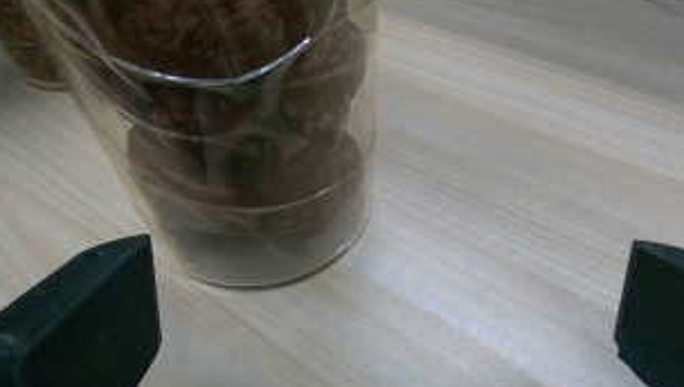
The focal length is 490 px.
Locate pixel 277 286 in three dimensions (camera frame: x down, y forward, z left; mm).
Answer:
(24, 126, 17)

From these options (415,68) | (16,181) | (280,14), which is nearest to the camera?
(280,14)

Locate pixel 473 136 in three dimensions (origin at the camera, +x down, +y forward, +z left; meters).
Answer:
(-0.019, 0.163, -0.044)

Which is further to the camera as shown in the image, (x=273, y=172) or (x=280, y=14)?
(x=273, y=172)

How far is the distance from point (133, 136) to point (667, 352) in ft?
0.32

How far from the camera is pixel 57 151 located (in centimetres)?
16.7

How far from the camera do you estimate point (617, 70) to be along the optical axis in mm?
185

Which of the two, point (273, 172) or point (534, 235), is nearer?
point (273, 172)

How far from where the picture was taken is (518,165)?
0.15 metres

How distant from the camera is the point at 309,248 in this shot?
121 mm

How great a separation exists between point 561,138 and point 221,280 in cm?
11.6

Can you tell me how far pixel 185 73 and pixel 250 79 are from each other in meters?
0.01

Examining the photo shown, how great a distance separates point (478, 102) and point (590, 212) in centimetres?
5.7

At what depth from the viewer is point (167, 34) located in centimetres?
7.6

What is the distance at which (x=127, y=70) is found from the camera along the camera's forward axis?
0.264ft

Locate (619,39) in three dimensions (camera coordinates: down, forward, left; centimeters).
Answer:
(-6.2, 20.0, -11.2)

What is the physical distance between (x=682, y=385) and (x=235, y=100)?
0.277 ft

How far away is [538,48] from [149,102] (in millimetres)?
164

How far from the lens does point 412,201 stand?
14.5cm

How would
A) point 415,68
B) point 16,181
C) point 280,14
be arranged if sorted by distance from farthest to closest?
1. point 415,68
2. point 16,181
3. point 280,14

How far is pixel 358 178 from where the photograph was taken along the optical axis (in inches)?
4.85

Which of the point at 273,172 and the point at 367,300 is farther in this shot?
the point at 367,300

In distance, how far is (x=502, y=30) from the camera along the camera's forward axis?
0.21 m
